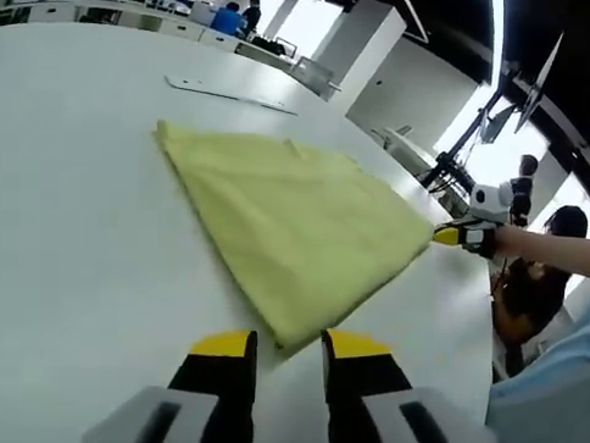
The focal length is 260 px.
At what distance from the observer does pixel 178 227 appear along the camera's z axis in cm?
14.7

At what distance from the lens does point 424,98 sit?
407.1 cm

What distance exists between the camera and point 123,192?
0.458ft

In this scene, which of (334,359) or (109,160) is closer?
(334,359)

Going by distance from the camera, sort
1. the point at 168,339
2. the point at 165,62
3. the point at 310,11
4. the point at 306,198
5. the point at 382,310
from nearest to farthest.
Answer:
the point at 168,339
the point at 382,310
the point at 306,198
the point at 165,62
the point at 310,11

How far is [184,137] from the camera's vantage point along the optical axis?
21.8 centimetres

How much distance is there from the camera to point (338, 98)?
4.132m

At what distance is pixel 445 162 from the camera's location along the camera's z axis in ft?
2.982

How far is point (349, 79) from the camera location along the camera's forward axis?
3893 mm

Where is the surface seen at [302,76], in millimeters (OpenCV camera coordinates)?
(102, -1666, 2623)

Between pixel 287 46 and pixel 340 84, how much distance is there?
1270 millimetres

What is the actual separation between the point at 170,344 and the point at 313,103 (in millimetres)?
800

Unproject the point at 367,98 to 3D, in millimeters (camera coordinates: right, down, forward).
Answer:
(1505, -2526, 4712)

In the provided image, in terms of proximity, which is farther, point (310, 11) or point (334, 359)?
point (310, 11)

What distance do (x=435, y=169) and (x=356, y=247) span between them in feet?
3.058

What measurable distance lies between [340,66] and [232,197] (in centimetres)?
456.0

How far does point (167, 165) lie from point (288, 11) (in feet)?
21.658

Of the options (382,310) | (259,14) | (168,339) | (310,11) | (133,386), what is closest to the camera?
(133,386)

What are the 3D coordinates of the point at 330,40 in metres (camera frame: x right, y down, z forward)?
(0.683, -3.288, 3.821)

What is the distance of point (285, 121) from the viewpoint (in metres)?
0.437

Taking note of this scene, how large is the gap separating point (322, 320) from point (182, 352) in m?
0.088

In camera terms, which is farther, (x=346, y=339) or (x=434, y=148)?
(x=434, y=148)

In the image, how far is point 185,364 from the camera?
0.076 meters
